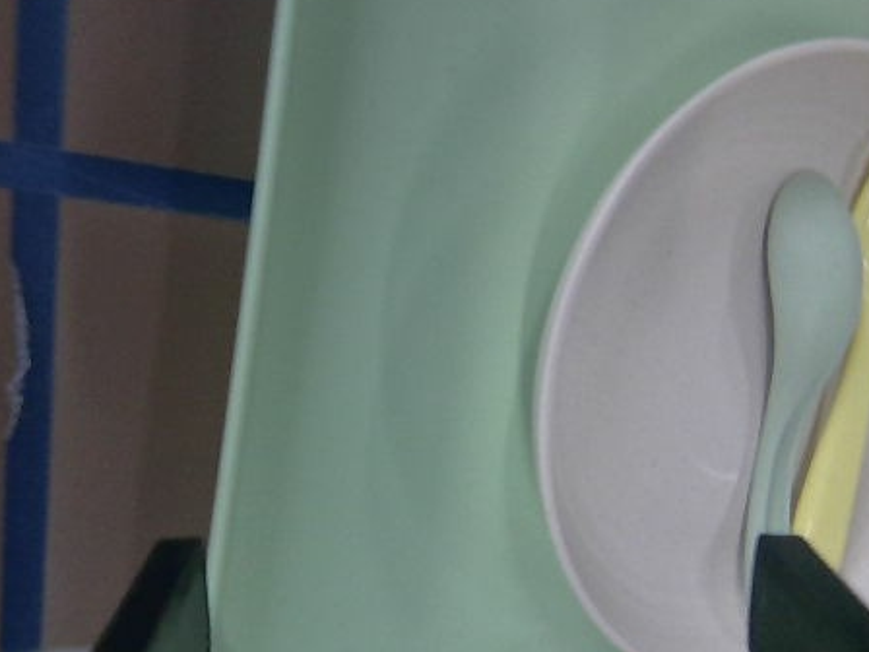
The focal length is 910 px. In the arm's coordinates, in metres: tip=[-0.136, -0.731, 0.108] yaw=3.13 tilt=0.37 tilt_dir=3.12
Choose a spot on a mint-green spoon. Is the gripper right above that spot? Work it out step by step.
Mint-green spoon: pixel (811, 235)
Spot straight below the gripper: (340, 420)
Offset right in the image: about 0.150 m
Offset up in the image: about 0.043 m
Image right, in the arm's axes = (cos(yaw), sin(yaw)) = (cos(3.13), sin(3.13)) = (-1.000, 0.012)
Image up, in the arm's axes = (-sin(yaw), cos(yaw)) = (-0.012, -1.000)
Move = offset right * image right + offset up * image up = 0.150 * (-1.000, 0.012) + 0.043 * (-0.012, -1.000) = (-0.151, -0.041) m
Goal = tip + move = (-0.136, -0.731) + (-0.151, -0.041) = (-0.287, -0.772) m
Length of the move = sqrt((-0.151)^2 + (-0.041)^2) = 0.156 m
Lined up (within 0.02 m)? 0.156 >= 0.02, so no
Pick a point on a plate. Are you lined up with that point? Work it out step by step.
Plate: pixel (656, 342)
Spot straight below the gripper: (340, 420)
Offset right in the image: about 0.102 m
Offset up in the image: about 0.011 m
Image right, in the arm's axes = (cos(yaw), sin(yaw)) = (cos(3.13), sin(3.13)) = (-1.000, 0.012)
Image up, in the arm's axes = (-sin(yaw), cos(yaw)) = (-0.012, -1.000)
Move = offset right * image right + offset up * image up = 0.102 * (-1.000, 0.012) + 0.011 * (-0.012, -1.000) = (-0.102, -0.010) m
Goal = tip + move = (-0.136, -0.731) + (-0.102, -0.010) = (-0.238, -0.741) m
Length of the move = sqrt((-0.102)^2 + (-0.010)^2) = 0.102 m
Lined up (within 0.02 m)? 0.102 >= 0.02, so no
